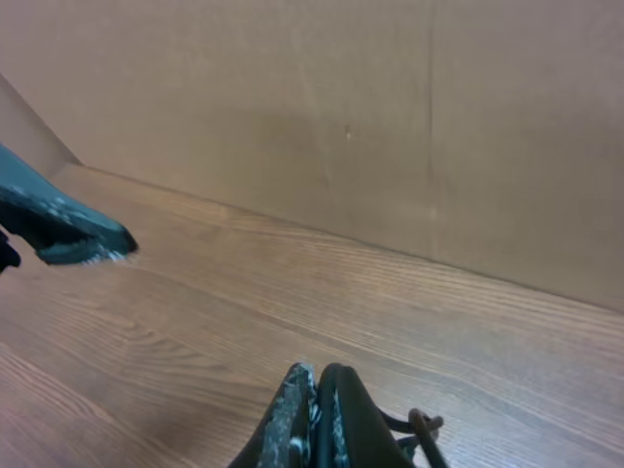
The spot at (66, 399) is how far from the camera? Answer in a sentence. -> It's 0.638 metres away.
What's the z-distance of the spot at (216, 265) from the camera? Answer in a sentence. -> The spot at (216, 265) sits about 0.718 metres away.
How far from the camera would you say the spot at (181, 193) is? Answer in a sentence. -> The camera is 0.849 metres from the spot at (181, 193).
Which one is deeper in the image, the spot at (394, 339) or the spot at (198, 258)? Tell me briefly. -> The spot at (198, 258).
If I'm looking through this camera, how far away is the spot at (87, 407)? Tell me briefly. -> Approximately 0.622 metres.
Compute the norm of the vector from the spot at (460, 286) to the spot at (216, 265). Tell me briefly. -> Around 0.394 metres.
